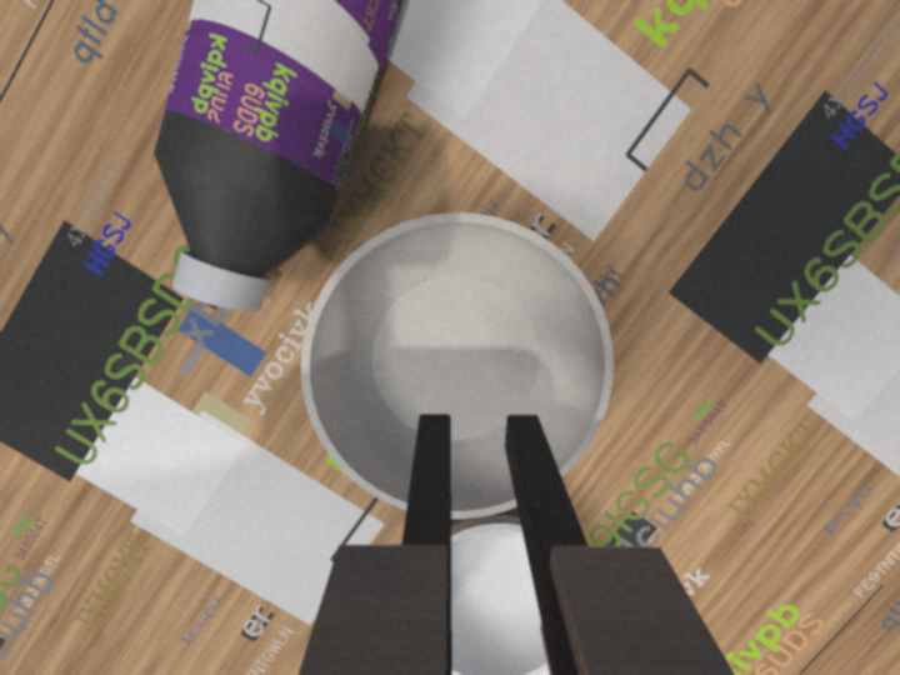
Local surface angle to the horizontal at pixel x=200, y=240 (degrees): 33
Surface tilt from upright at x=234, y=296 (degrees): 45
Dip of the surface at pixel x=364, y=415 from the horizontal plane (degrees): 42
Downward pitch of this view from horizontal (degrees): 82
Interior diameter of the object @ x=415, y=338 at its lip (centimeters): 11.8
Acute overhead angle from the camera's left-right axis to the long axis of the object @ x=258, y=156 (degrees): 69
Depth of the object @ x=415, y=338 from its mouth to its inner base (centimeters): 2.8
